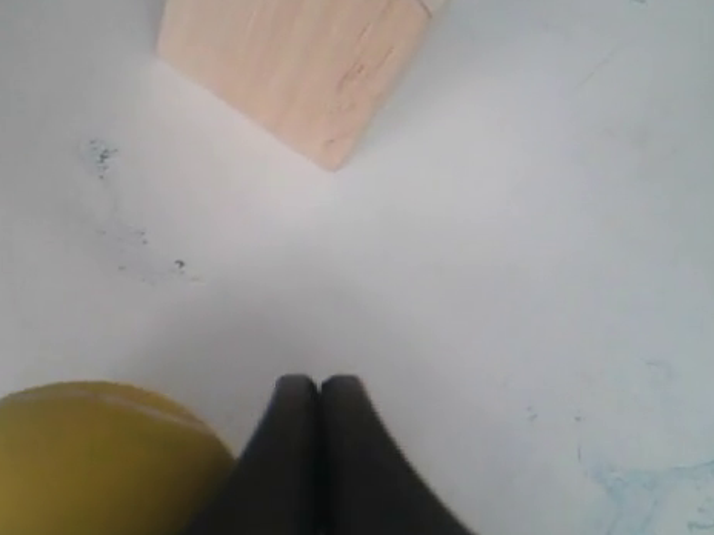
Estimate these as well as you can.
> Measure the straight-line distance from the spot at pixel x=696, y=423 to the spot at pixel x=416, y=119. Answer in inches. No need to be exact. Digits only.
4
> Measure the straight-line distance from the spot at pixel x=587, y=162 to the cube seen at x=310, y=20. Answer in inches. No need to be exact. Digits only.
5
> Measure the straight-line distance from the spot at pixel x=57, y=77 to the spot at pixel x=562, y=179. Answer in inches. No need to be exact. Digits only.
6
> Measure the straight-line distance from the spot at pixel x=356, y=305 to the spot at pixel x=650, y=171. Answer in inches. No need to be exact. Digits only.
5
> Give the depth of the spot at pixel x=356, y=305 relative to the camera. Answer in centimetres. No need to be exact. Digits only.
19
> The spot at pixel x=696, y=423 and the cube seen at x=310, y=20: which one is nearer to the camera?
cube seen at x=310, y=20
